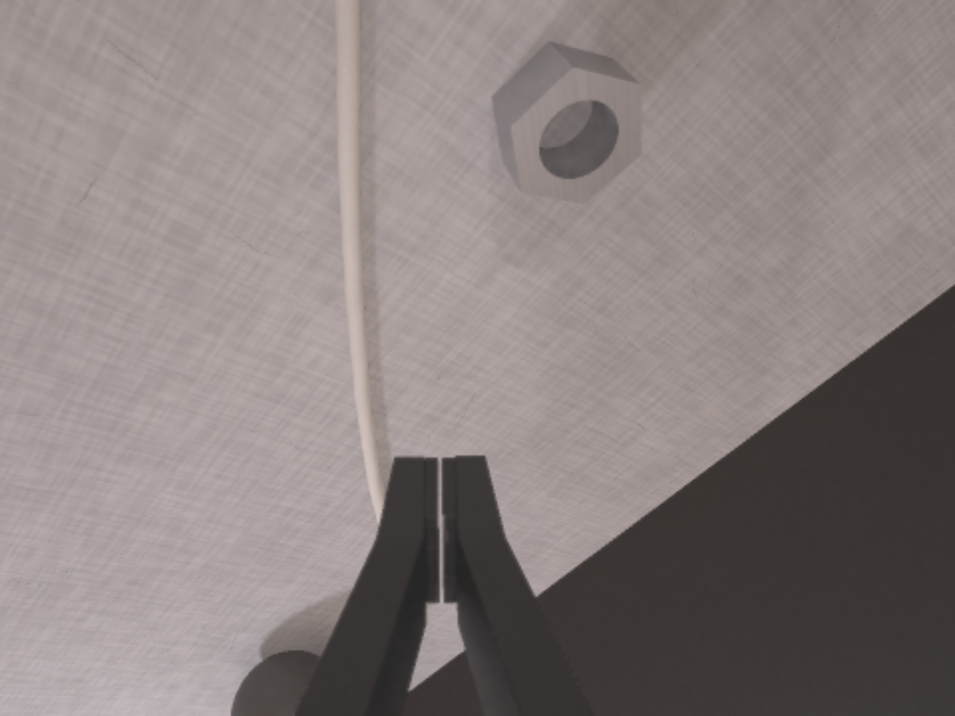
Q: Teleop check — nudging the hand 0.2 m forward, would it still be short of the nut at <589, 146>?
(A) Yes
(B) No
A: B
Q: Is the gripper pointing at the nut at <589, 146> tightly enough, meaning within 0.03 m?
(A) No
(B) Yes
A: A
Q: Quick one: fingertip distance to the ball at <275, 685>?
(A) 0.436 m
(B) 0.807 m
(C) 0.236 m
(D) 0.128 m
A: C
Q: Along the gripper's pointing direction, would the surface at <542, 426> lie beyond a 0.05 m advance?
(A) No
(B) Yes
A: B
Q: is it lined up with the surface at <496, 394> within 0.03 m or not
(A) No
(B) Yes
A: A
